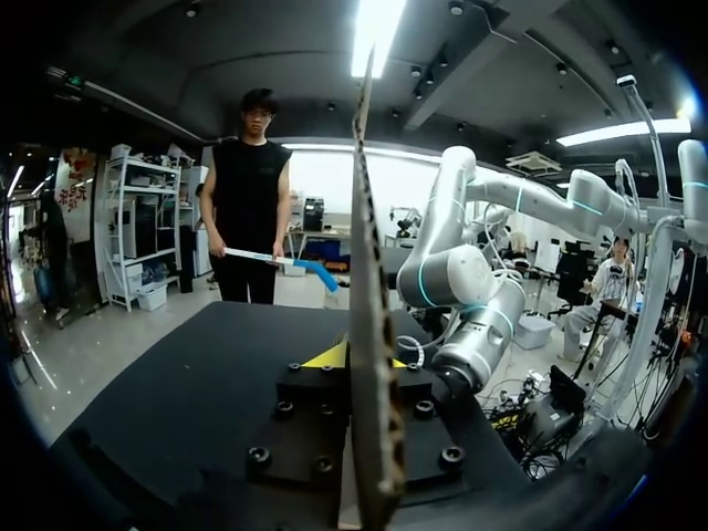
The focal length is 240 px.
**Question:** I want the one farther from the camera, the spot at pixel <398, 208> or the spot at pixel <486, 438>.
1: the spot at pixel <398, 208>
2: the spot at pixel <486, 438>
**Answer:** 1

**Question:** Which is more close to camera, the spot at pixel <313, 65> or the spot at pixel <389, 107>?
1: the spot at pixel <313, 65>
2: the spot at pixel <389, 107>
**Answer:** 1

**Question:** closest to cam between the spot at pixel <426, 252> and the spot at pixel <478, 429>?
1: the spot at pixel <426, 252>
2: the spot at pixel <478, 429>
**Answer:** 2

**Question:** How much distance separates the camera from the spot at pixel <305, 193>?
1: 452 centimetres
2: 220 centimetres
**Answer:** 1

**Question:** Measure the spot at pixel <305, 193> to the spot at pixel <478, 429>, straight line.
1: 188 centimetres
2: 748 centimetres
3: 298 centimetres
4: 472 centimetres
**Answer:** 4

